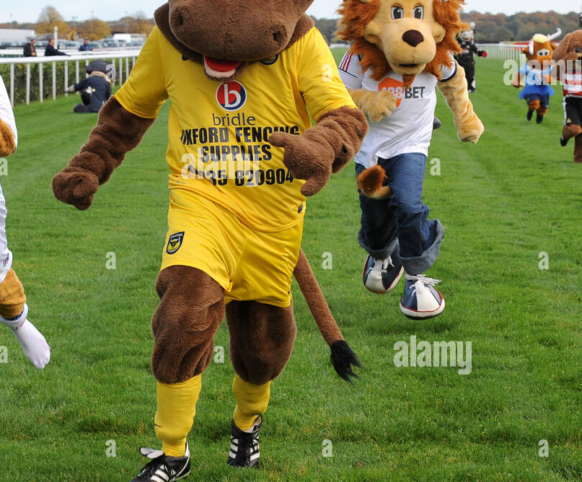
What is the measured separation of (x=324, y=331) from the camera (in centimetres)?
528

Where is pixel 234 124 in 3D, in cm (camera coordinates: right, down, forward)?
(-23, -47, 426)

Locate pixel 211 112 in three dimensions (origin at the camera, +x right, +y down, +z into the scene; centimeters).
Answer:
(-32, -52, 427)

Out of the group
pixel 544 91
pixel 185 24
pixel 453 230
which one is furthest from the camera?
pixel 544 91

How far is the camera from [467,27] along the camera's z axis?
792 cm

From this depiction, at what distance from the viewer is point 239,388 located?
4655 mm

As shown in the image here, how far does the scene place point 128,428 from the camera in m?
5.07

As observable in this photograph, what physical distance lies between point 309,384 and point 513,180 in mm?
9146

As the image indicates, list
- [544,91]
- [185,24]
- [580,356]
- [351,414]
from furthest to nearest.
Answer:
[544,91], [580,356], [351,414], [185,24]

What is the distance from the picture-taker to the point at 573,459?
476 cm

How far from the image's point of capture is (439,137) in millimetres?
19843

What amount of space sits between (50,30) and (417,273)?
7237 cm

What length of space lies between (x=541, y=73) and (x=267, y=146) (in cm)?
1773

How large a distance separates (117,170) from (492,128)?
30.3ft

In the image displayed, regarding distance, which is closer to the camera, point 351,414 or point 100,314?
point 351,414

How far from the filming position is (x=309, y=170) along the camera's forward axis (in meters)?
3.87

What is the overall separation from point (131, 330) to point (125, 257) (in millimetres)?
2352

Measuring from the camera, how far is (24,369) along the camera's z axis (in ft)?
19.5

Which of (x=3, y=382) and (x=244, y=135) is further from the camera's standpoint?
(x=3, y=382)

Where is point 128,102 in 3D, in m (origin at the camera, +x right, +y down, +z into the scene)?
(-0.72, -0.61, 4.67)

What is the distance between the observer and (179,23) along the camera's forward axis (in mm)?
4080

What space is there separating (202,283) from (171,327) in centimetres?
20
